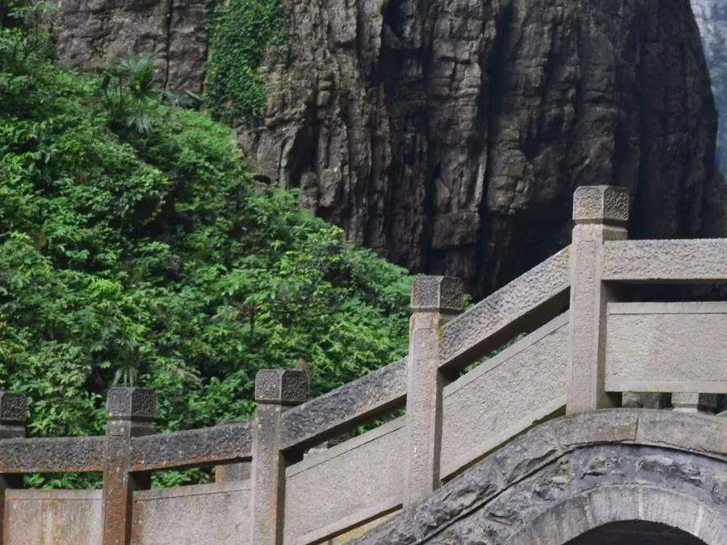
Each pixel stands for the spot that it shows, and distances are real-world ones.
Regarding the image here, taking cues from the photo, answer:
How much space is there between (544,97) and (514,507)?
1669cm

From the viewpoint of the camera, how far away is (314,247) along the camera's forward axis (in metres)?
21.1

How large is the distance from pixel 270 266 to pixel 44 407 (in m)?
4.89

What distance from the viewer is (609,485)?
29.1 ft

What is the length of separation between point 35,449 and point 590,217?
12.2ft

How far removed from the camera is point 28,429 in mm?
16850

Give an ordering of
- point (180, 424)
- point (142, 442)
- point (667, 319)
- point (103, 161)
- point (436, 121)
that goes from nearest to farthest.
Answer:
1. point (667, 319)
2. point (142, 442)
3. point (180, 424)
4. point (103, 161)
5. point (436, 121)

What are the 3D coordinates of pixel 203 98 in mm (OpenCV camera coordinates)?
(-1950, -2121, 23697)

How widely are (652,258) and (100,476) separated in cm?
814

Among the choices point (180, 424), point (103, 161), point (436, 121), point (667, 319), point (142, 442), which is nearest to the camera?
point (667, 319)

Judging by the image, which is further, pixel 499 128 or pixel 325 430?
pixel 499 128

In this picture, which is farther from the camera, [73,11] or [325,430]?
[73,11]

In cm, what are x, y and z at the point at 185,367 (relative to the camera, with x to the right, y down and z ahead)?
(-163, 87, 1793)

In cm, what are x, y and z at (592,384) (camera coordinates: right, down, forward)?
(106, 52, 909)

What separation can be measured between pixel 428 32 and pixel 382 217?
2.56m

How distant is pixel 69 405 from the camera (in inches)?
649

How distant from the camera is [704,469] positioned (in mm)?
8555

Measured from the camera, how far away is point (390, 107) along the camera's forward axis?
2443 cm

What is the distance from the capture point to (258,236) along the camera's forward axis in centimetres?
2146

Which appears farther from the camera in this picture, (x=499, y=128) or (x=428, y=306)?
(x=499, y=128)

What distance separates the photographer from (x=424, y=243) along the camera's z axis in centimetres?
2462

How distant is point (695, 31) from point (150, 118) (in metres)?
10.6

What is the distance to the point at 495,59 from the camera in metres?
25.3
